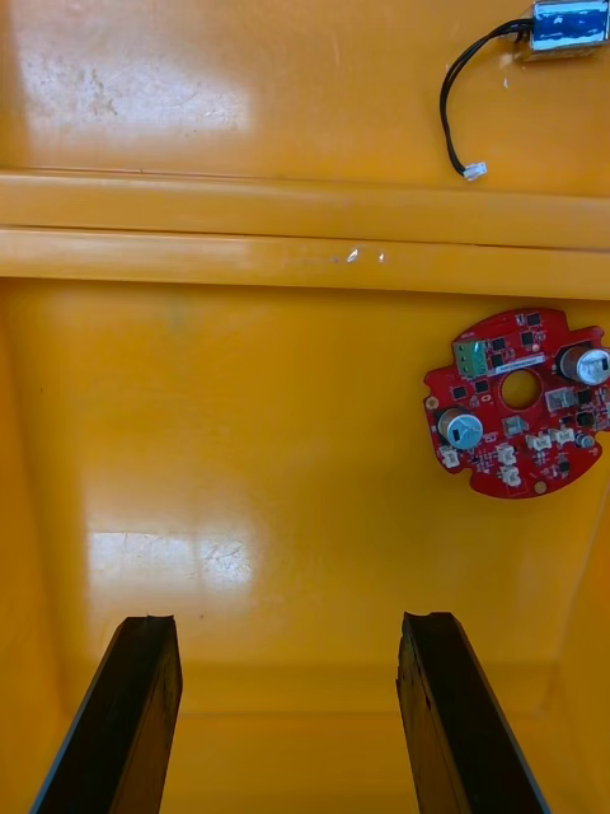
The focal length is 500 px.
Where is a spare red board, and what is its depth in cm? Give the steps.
Pixel: (520, 402)
Edge pixels: (517, 310), (517, 497)
Size in the image = 497 − 310 = 187 px
Physical size ≈ 9.0 cm
Distance = focal length × physical size / size in the image = 500 × 9.0 / 187 = 24.1 cm
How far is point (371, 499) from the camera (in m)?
0.258
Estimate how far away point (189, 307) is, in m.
0.224
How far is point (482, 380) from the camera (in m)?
0.232
